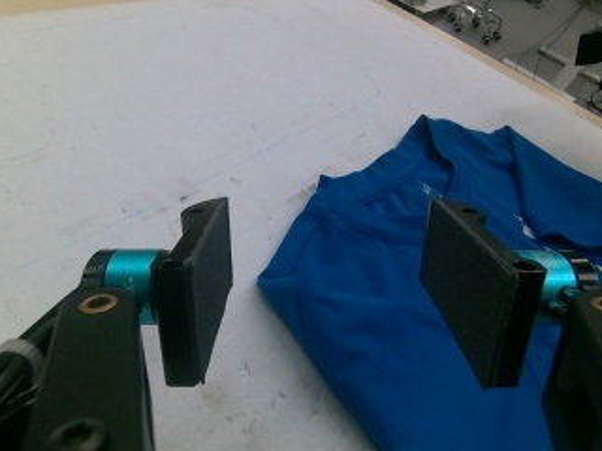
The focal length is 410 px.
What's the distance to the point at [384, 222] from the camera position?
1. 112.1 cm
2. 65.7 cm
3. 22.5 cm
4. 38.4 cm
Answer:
3.
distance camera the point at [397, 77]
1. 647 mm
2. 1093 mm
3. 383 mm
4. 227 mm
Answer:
3.
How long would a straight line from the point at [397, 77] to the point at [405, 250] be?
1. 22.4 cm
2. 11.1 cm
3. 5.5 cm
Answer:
1.
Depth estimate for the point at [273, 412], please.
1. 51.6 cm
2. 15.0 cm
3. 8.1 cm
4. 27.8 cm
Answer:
2.
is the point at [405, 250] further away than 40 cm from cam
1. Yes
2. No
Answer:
2.
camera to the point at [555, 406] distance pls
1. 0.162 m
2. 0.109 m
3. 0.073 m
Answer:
3.
